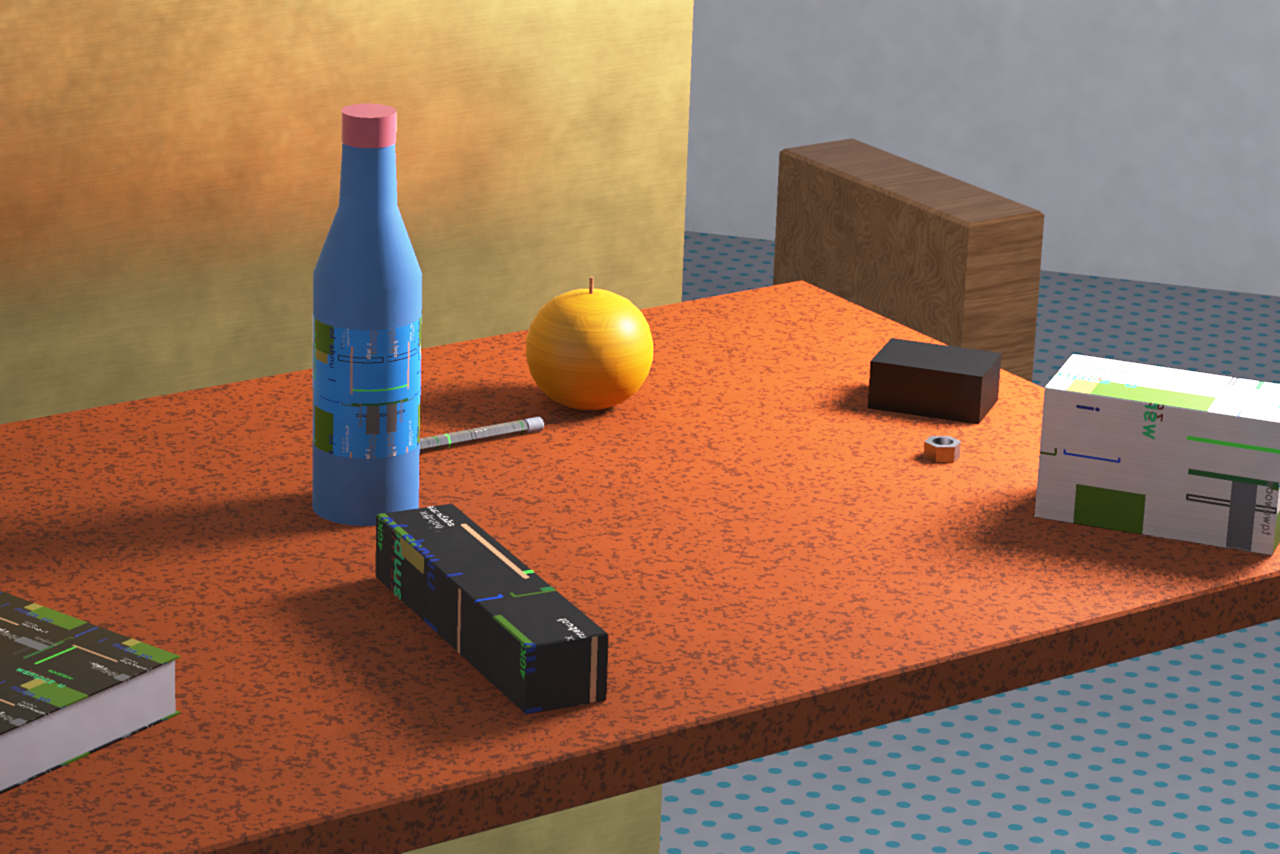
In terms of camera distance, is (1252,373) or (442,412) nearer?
(442,412)

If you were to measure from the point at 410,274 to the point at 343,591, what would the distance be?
18.4 centimetres

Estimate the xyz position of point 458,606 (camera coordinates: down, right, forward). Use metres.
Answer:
(0.092, -0.093, 1.833)

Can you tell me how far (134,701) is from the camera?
5.686 ft

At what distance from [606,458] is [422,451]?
108 millimetres

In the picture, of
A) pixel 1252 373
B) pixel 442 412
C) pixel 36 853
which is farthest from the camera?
pixel 1252 373

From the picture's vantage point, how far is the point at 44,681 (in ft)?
5.63

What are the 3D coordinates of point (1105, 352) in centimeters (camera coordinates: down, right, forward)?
(-9.6, 60.1, 464.0)

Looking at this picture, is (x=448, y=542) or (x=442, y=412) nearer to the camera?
(x=448, y=542)

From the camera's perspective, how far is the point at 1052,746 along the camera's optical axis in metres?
3.49

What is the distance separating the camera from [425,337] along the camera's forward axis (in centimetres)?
249.0

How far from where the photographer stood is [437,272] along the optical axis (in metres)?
2.48

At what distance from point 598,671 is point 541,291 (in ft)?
2.57

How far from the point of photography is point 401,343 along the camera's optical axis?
197.6cm

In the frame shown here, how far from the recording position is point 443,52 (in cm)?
242.8

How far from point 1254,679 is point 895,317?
21.20 inches

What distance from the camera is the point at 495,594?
1821 millimetres
